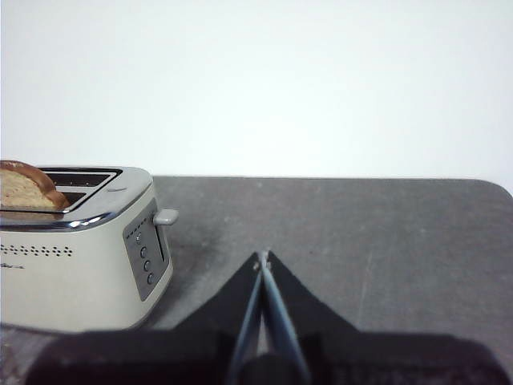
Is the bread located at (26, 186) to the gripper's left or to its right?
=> left
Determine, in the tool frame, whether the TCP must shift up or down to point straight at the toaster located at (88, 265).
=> down
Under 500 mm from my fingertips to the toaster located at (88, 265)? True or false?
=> true
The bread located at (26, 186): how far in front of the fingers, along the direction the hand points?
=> 265 mm
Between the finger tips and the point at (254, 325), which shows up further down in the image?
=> the point at (254, 325)
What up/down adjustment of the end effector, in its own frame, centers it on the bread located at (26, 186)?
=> down 66 mm
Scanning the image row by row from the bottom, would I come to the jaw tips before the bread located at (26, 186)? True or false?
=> true
